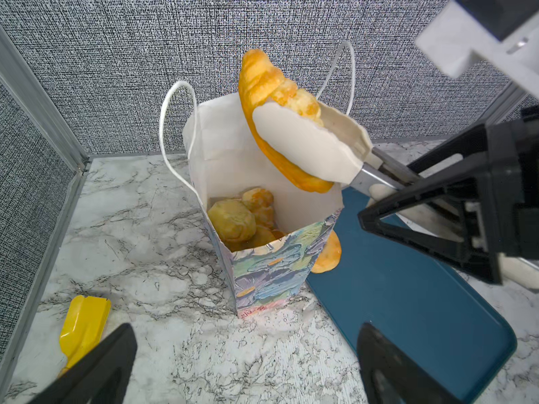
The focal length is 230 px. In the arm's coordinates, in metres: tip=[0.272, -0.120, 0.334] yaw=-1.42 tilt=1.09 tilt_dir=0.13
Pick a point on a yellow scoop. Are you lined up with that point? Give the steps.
Yellow scoop: pixel (83, 322)
Spot straight below the gripper: (232, 370)
Error right in the picture ≈ -0.252 m
Error up in the picture ≈ 0.066 m
Picture right, in the arm's axes = (cos(yaw), sin(yaw)) = (cos(-1.42), sin(-1.42)) = (0.150, -0.989)
Picture up, in the arm's axes = (-sin(yaw), cos(yaw)) = (0.989, 0.150)
Move = error right * picture right + error up * picture up = -0.252 * (0.150, -0.989) + 0.066 * (0.989, 0.150) = (0.027, 0.259) m
Target = tip + move = (0.272, -0.120) + (0.027, 0.259) = (0.299, 0.139) m
Length of the move = sqrt(0.027^2 + 0.259^2) = 0.260 m
Lined up (within 0.02 m)? 0.260 >= 0.02, so no
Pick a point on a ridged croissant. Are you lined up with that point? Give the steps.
Ridged croissant: pixel (260, 80)
Spot straight below the gripper: (232, 370)
Error right in the picture ≈ 0.016 m
Error up in the picture ≈ 0.172 m
Picture right, in the arm's axes = (cos(yaw), sin(yaw)) = (cos(-1.42), sin(-1.42)) = (0.150, -0.989)
Picture up, in the arm's axes = (-sin(yaw), cos(yaw)) = (0.989, 0.150)
Move = error right * picture right + error up * picture up = 0.016 * (0.150, -0.989) + 0.172 * (0.989, 0.150) = (0.173, 0.010) m
Target = tip + move = (0.272, -0.120) + (0.173, 0.010) = (0.445, -0.110) m
Length of the move = sqrt(0.173^2 + 0.010^2) = 0.173 m
Lined up (within 0.02 m)? 0.173 >= 0.02, so no
